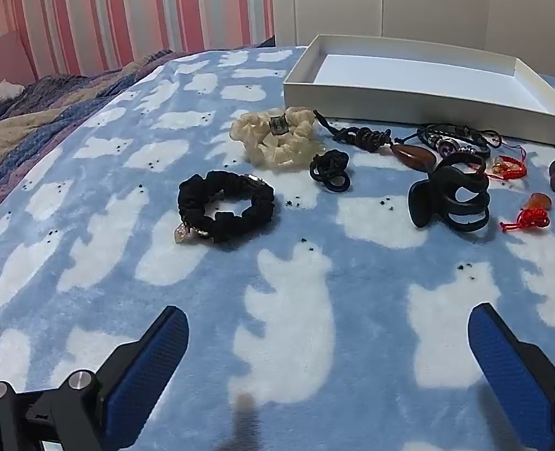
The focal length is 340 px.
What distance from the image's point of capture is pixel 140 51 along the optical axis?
6.126ft

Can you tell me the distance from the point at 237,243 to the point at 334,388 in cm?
10.5

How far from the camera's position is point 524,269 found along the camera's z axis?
0.165 metres

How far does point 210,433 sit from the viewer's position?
0.413ft

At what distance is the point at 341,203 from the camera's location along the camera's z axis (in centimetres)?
22.8

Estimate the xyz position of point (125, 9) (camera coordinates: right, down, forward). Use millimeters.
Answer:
(-1008, -1317, 1682)

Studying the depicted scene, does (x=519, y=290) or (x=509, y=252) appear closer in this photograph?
(x=519, y=290)

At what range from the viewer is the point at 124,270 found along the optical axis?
0.199 metres

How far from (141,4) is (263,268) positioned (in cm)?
216.8

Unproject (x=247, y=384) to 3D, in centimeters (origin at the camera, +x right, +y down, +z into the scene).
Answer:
(-1.5, 7.1, 14.3)

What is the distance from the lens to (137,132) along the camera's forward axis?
1.123ft

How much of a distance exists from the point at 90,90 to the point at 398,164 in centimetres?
147.7

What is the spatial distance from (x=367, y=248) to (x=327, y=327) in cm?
5.8

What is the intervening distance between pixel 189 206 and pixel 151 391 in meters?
0.138

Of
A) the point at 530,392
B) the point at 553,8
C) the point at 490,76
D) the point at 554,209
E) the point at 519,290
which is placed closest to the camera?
the point at 530,392

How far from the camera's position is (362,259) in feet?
0.622

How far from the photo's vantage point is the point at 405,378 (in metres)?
0.135

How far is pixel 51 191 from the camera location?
27.9 cm

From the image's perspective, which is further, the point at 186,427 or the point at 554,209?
the point at 554,209

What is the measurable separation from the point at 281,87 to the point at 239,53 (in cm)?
19.5

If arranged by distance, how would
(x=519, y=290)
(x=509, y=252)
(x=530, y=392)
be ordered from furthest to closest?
(x=509, y=252), (x=519, y=290), (x=530, y=392)

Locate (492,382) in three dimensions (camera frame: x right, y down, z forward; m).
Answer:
(0.064, 0.050, 0.082)

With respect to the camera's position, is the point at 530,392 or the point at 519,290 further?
the point at 519,290
